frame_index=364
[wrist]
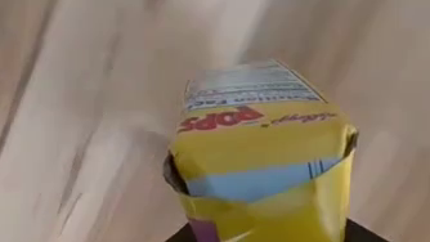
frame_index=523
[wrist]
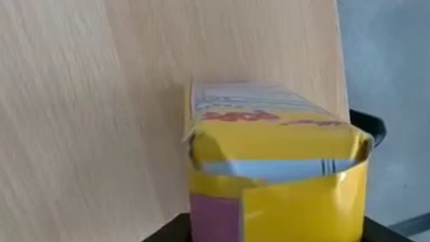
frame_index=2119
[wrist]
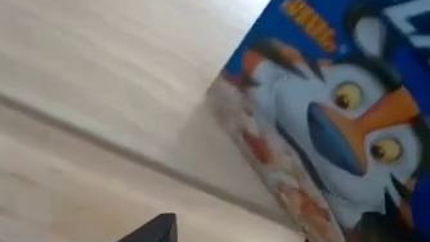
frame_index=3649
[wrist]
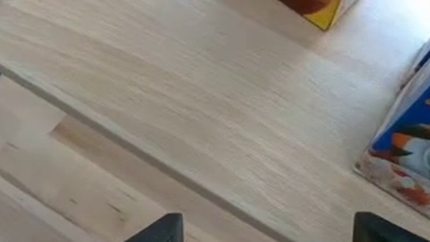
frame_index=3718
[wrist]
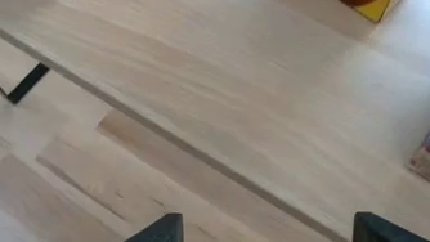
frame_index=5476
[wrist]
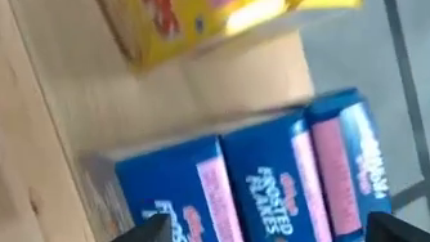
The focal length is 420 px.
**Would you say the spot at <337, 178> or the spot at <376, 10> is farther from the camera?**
the spot at <376, 10>

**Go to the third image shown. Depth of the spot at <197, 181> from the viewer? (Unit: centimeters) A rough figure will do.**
~14 cm

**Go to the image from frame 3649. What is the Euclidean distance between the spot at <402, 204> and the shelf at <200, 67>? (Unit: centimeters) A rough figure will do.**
~11 cm

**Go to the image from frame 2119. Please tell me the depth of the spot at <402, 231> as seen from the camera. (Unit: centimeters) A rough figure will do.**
~9 cm

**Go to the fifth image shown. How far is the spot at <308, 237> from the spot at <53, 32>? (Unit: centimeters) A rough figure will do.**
~22 cm

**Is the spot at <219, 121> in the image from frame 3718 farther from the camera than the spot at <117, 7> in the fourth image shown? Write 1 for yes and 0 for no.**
0

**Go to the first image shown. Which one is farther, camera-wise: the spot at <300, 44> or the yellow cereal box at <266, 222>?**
the spot at <300, 44>

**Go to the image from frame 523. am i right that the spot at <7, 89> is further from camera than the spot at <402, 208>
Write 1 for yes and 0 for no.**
0

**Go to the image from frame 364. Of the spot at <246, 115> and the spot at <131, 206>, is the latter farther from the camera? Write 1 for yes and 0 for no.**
1

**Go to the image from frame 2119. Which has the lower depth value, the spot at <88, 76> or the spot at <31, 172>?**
the spot at <88, 76>

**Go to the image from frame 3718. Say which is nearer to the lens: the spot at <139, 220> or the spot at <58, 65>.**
the spot at <58, 65>

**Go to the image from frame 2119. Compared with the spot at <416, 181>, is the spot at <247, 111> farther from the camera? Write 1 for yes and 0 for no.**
1

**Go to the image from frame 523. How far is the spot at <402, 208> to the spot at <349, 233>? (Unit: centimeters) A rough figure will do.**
~149 cm

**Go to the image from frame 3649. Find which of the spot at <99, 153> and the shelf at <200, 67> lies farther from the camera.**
the spot at <99, 153>

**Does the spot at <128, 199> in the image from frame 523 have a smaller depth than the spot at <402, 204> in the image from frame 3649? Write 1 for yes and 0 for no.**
0

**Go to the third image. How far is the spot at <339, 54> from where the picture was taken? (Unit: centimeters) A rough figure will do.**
~9 cm

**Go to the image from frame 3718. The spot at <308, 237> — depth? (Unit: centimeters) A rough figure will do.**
~31 cm

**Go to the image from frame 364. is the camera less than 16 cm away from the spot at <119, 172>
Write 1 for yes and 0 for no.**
0

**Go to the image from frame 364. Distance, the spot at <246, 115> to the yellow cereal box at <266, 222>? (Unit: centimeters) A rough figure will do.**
~2 cm

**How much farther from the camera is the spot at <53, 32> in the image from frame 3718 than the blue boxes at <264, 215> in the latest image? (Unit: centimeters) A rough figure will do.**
3 cm

